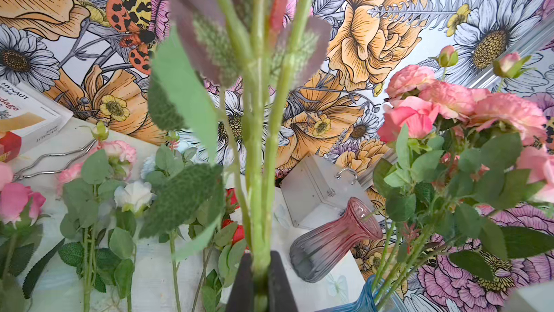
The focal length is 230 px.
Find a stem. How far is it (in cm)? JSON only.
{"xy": [13, 238], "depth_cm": 28.8}
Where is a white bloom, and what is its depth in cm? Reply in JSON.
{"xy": [134, 196], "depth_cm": 38.9}
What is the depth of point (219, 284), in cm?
42.3
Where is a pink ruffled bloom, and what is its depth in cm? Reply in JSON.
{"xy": [507, 108], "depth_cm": 29.0}
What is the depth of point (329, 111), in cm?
66.2
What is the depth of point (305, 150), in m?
0.741
